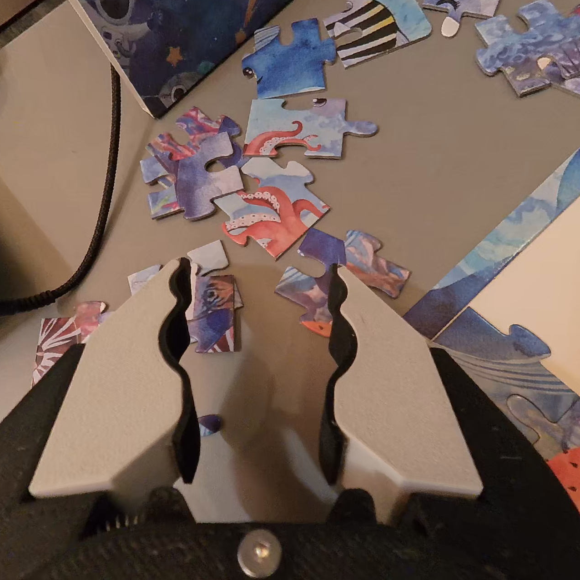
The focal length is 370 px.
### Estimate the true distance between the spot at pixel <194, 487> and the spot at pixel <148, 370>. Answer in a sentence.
From the spot at pixel <194, 487> to the spot at pixel <148, 370> it is 3.2 in.

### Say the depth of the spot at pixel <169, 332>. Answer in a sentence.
Relative to the camera, the spot at pixel <169, 332> sits at a depth of 3.8 in.

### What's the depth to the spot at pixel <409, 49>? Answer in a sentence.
The distance between the lens and the spot at pixel <409, 49> is 7.5 in.

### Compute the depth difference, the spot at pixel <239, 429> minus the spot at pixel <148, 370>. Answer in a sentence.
The depth of the spot at pixel <239, 429> minus the depth of the spot at pixel <148, 370> comes out to 2.4 in.

